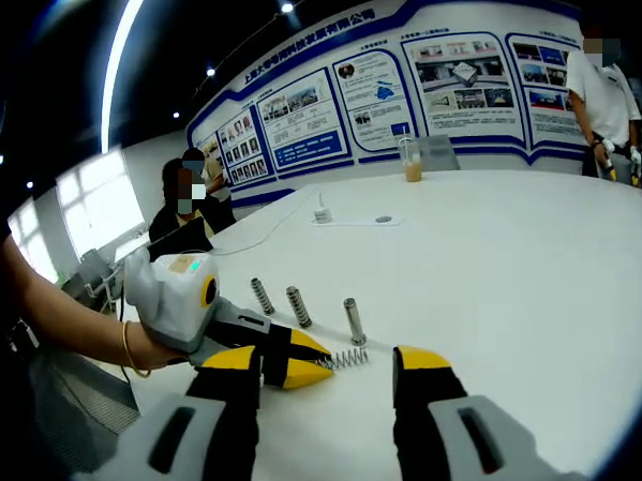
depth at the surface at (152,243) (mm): 538
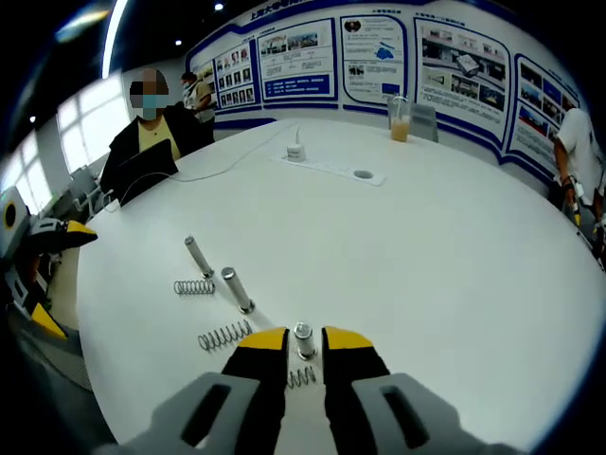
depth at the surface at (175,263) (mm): 231
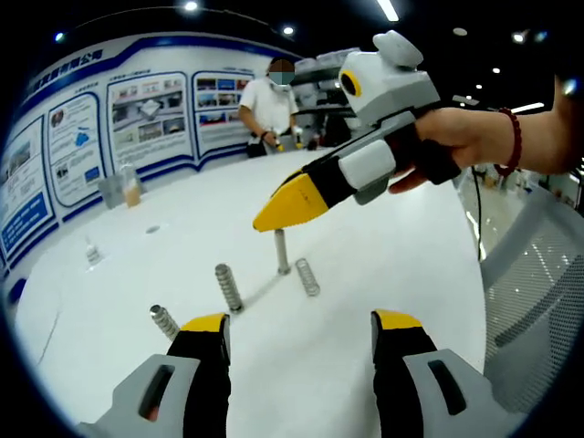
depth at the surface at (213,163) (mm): 2170
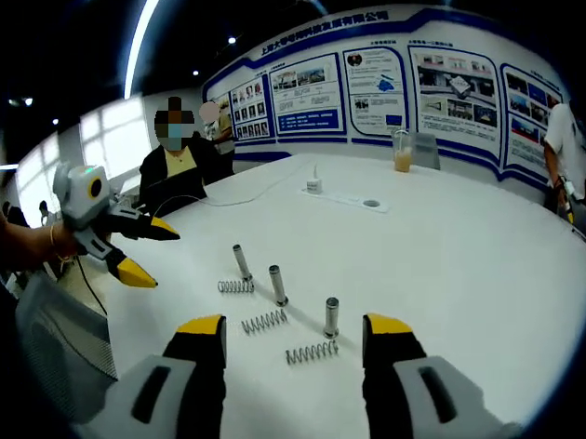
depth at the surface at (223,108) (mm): 3460
